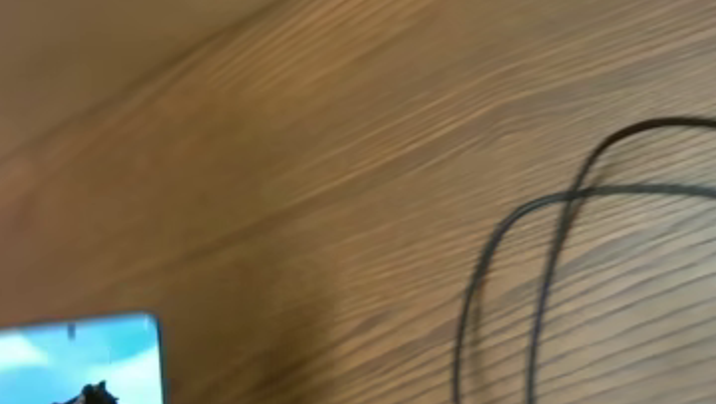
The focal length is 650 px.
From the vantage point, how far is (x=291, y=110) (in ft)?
1.610

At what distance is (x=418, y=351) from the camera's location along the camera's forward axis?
40.4 centimetres

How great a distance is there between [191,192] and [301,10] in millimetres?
166

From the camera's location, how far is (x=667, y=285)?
327mm

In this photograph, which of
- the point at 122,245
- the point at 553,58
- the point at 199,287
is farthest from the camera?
the point at 122,245

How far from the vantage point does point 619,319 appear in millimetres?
338

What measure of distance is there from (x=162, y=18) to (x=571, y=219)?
0.347 m

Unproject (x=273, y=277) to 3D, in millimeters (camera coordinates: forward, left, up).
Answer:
(476, 58, -54)

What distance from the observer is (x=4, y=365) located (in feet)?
0.998

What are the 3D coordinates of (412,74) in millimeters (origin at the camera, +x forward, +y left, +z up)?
(436, -38, 86)

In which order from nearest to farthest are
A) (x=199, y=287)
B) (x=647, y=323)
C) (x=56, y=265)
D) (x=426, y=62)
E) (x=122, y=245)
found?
(x=647, y=323)
(x=426, y=62)
(x=199, y=287)
(x=122, y=245)
(x=56, y=265)

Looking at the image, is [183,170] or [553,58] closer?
[553,58]

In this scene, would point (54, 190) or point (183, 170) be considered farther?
point (54, 190)

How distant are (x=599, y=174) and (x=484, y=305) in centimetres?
10.4

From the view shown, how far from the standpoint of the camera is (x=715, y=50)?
0.329m

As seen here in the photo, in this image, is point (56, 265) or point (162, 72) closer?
point (162, 72)

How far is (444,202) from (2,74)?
37.8cm

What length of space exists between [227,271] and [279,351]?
0.076 meters

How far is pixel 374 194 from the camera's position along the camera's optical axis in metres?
0.439

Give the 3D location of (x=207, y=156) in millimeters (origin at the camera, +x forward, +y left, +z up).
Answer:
(531, 115, 36)

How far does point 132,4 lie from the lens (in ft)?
1.633

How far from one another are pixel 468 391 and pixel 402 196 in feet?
0.427

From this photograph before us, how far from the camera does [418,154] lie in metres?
0.424
